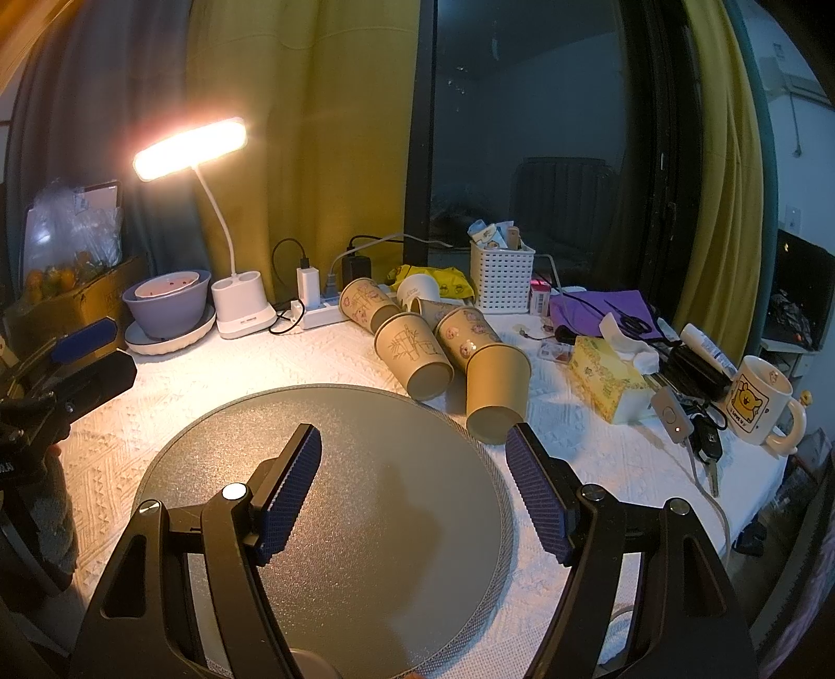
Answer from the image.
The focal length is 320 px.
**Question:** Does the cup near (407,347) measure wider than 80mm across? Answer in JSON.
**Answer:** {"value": false}

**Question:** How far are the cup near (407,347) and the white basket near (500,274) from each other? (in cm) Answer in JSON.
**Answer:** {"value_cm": 27.6}

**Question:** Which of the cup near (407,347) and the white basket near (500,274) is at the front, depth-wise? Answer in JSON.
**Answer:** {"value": "cup"}

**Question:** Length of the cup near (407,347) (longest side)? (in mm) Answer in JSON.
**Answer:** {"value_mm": 105}

